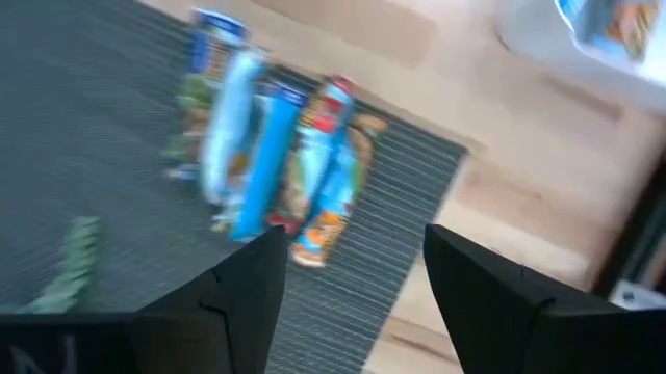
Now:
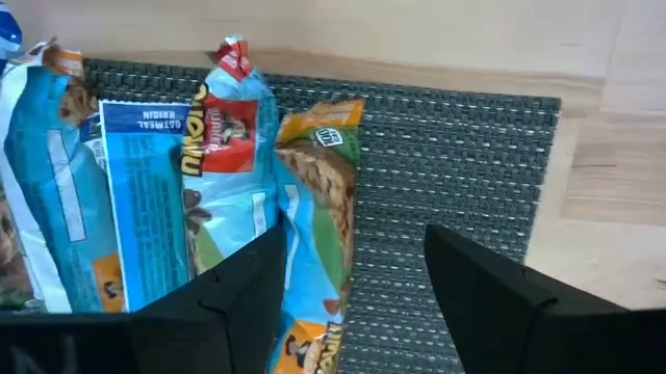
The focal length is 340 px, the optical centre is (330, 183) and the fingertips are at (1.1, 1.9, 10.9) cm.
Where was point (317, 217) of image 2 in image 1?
[354, 163]
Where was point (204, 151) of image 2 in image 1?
[315, 118]
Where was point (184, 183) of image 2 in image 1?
[301, 129]
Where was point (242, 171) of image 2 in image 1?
[329, 133]
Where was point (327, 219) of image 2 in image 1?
[358, 165]
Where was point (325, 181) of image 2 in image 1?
[364, 148]
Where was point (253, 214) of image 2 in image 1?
[324, 155]
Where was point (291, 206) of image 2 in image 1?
[341, 156]
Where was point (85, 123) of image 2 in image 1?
[258, 87]
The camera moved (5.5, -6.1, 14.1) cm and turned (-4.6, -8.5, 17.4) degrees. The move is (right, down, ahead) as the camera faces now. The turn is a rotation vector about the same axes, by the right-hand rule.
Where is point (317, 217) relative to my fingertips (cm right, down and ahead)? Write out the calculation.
In image 1: (354, 163)
Lens distortion: small
With the camera's turn undone = (354, 163) rotated by (4.6, 8.5, -17.4) degrees = (394, 121)
Shift in y = 121 - 217 = -96 px
Pixels from centre = 121 - 183 = -62 px
Depth = (focal length * move down - pixels from centre * move ahead) / shift = (340 * (-6.1) - (-62) * 14.1) / (-96) = (-2074 - (-874.2)) / (-96) = -1199.8 / (-96) = 12.5 cm
Right of the camera = (x - centre x) * depth / focal length = (317 - 330) * 12.5 / 340 = -0.5 cm
Down from the camera = (y - centre y) * depth / focal length = (217 - 183) * 12.5 / 340 = 1.2 cm
From the fingertips = (right, down, depth) - fingertips = (-0.5, 1.2, 12.5) - (1.1, 1.9, 10.9) = (-1.6, -0.7, 1.6) cm
Between the fingers? no
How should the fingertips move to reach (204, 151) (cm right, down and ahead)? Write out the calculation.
In image 1: (315, 118)
Lens distortion: small
With the camera's turn undone = (315, 118) rotated by (4.6, 8.5, -17.4) degrees = (342, 90)
Shift in x = 342 - 204 = 138 px
Pixels from centre = 342 - 330 = 12 px
Depth = (focal length * move right - pixels from centre * move ahead) / shift = (340 * 5.5 - 12 * 14.1) / 138 = (1870 - 169.2) / 138 = 1700.8 / 138 = 12.3 cm
Right of the camera = (x - centre x) * depth / focal length = (204 - 330) * 12.3 / 340 = -4.6 cm
Down from the camera = (y - centre y) * depth / focal length = (151 - 183) * 12.3 / 340 = -1.2 cm
From the fingertips = (right, down, depth) - fingertips = (-4.6, -1.2, 12.3) - (1.1, 1.9, 10.9) = (-5.7, -3.1, 1.4) cm
Between the fingers? no
